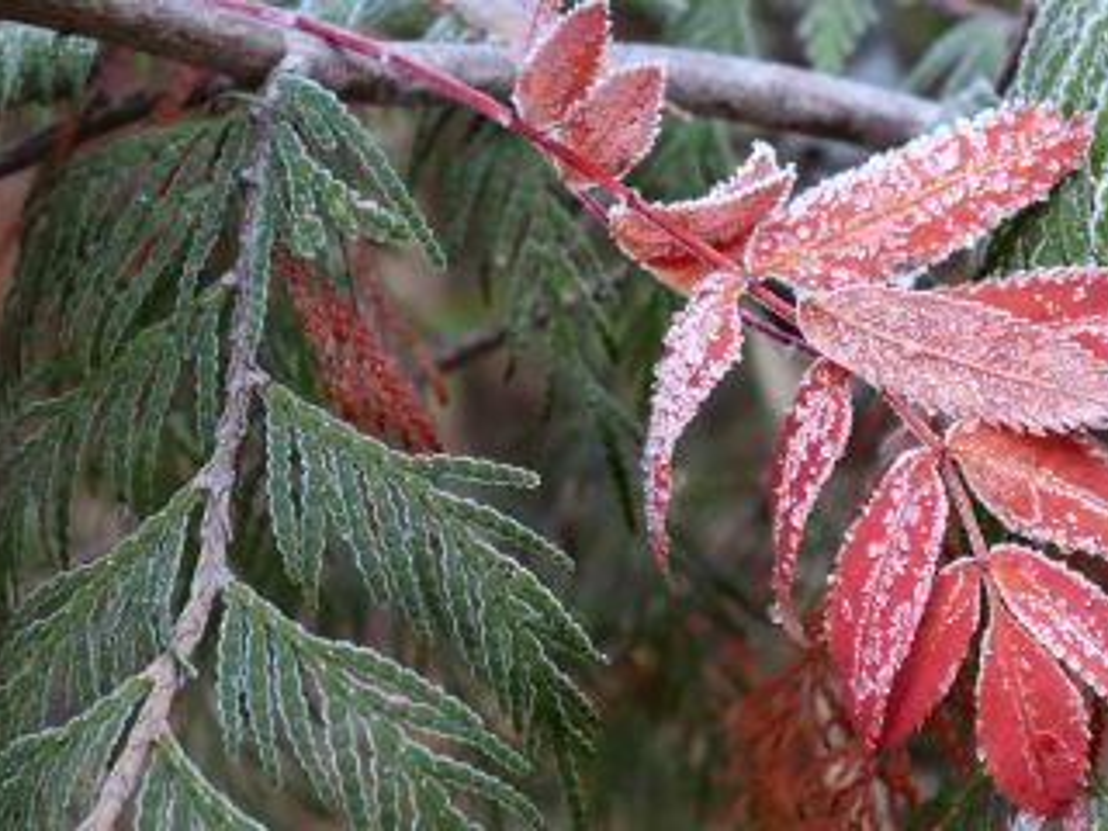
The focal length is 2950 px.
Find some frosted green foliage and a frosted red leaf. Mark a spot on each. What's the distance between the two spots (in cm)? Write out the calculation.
Frosted green foliage: pixel (431, 562), depth ≈ 41.4 cm
Frosted red leaf: pixel (964, 358), depth ≈ 38.0 cm
Difference across the image ≈ 7.7 cm
Depth difference = 41.4 - 38.0 = 3.4 cm
Total distance = √(difference across the image² + depth difference²) = √(7.7² + 3.4²) = 8.4 cm
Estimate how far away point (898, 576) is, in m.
0.38
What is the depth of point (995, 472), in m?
0.39
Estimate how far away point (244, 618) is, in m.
0.40
